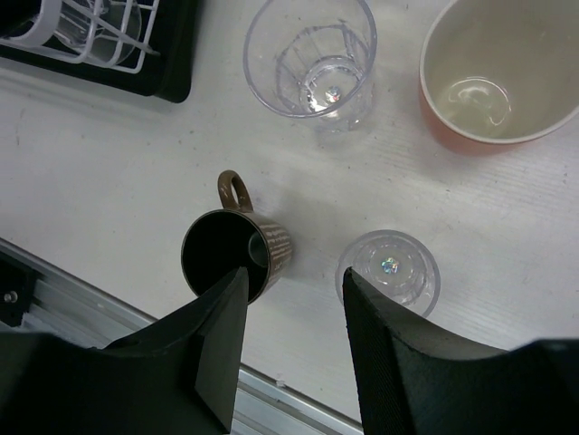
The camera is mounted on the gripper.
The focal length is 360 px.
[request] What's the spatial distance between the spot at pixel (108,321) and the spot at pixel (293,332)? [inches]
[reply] 7.9 inches.
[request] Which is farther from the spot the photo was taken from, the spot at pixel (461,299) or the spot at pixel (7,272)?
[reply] The spot at pixel (7,272).
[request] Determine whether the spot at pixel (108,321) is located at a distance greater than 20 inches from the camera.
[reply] No.
